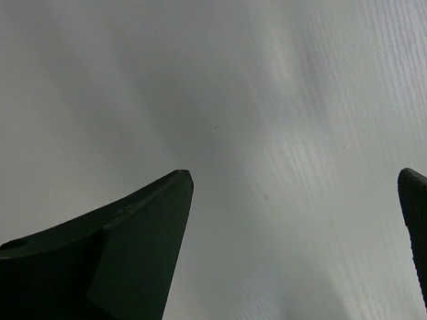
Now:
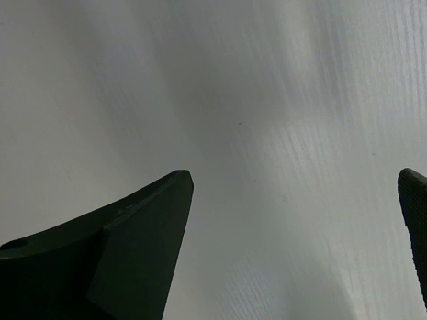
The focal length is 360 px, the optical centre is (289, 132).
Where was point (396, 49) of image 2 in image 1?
[352, 47]
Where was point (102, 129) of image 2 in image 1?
[88, 143]
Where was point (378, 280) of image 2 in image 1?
[364, 269]
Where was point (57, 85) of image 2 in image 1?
[44, 105]
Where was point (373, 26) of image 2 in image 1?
[328, 28]
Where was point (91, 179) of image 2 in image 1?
[81, 191]
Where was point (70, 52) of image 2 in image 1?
[54, 74]
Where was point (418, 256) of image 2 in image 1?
on the gripper
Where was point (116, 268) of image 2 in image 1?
on the gripper
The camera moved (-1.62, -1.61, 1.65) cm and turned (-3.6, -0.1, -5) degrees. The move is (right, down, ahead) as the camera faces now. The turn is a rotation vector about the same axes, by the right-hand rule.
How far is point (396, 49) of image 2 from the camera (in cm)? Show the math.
Same point in image 1: (352, 47)
Lens distortion: small
With the camera's turn undone = (352, 47) rotated by (3.6, 0.1, 5) degrees = (362, 29)
Disparity in x = 362 − 396 = -34 px
Pixels from centre = 362 − 289 = 73 px
Depth = (focal length × move right − pixels from centre × move ahead) / disparity = (360 × (-1.62) − 73 × 1.65) / (-34) = (-583.2 − 120.45) / (-34) = -703.65 / (-34) = 20.7 cm
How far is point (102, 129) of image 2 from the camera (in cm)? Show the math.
Same point in image 1: (88, 143)
Lens distortion: small
With the camera's turn undone = (88, 143) rotated by (3.6, 0.1, 5) degrees = (89, 103)
Disparity in y = 103 − 129 = -26 px
Pixels from centre = 103 − 132 = -29 px
Depth = (focal length × move down − pixels from centre × move ahead) / disparity = (360 × (-1.61) − (-29) × 1.65) / (-26) = (-579.6 − (-47.85)) / (-26) = -531.75 / (-26) = 20.5 cm
